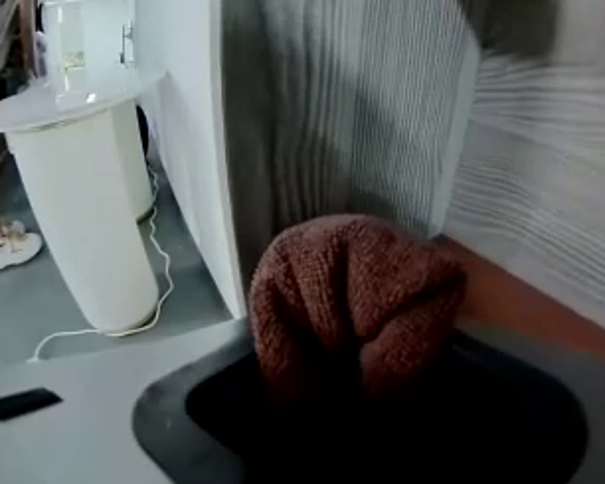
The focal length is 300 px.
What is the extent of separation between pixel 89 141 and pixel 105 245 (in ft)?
1.059

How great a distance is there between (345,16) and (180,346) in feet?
0.354

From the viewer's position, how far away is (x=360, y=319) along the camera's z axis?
0.255ft

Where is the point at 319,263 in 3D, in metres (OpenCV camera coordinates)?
(0.004, 0.006, 0.081)

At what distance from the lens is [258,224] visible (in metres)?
0.100

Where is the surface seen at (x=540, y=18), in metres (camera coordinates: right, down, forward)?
(0.106, -0.096, 0.082)

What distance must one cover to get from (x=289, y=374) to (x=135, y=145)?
1.478 m

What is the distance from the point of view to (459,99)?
122mm

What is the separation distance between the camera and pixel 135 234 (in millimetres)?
965

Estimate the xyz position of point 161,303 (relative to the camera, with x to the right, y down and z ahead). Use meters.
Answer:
(-0.527, 0.240, 1.121)

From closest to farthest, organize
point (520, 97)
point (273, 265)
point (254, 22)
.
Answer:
1. point (254, 22)
2. point (273, 265)
3. point (520, 97)

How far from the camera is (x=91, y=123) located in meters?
0.680

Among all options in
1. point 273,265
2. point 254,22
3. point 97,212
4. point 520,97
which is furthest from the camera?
point 97,212

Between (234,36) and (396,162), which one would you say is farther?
(396,162)

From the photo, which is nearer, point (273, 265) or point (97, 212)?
point (273, 265)

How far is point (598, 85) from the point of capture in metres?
0.076

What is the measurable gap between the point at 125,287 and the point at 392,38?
1.102m

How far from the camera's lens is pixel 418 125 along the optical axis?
116 mm

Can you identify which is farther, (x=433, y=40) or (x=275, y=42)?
(x=433, y=40)

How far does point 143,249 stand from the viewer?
1.025m

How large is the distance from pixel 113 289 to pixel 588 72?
1.157 meters

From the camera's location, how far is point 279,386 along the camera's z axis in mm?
89

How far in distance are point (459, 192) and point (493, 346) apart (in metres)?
0.110
